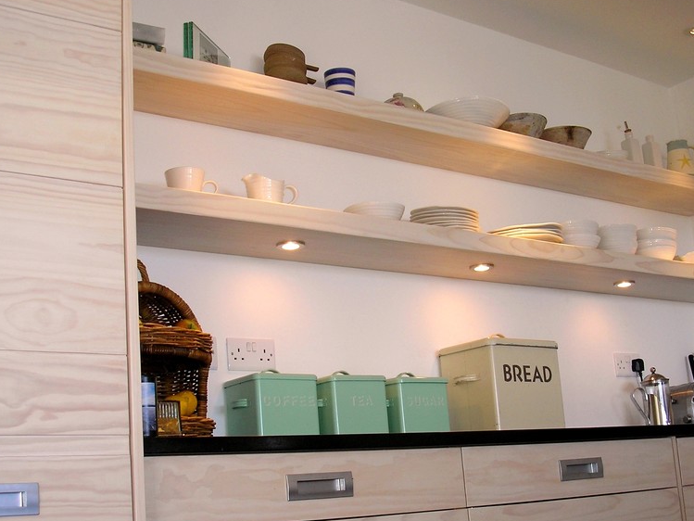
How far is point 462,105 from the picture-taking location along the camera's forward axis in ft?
9.96

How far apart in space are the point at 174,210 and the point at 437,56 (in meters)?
1.53

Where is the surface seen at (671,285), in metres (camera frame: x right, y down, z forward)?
(1.33, 0.10, 3.56)

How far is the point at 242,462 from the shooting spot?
183 cm

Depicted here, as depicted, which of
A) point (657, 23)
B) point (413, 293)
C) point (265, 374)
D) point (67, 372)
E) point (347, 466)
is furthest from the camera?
point (657, 23)

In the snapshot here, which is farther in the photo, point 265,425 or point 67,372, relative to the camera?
point 265,425

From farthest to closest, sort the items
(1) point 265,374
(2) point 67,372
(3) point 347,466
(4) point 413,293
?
(4) point 413,293, (1) point 265,374, (3) point 347,466, (2) point 67,372

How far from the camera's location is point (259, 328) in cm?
267

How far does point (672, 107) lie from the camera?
4.22 meters

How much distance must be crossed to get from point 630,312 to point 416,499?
6.45 feet

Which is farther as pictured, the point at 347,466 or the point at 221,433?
the point at 221,433

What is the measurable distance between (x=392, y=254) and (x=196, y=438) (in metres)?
1.19

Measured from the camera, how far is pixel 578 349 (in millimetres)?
3445

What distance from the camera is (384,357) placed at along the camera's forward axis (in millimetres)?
2908

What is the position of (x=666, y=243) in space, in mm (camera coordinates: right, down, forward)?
(1264, -68, 3449)

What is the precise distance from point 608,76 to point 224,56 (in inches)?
82.3

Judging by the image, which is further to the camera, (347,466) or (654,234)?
(654,234)

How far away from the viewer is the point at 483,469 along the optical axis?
222 centimetres

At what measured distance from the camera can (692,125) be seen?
13.5 feet

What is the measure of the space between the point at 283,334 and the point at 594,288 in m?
1.46

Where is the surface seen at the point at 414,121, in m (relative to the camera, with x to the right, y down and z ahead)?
(0.22, -0.45, 2.85)

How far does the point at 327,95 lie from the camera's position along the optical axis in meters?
2.69

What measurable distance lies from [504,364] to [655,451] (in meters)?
0.52
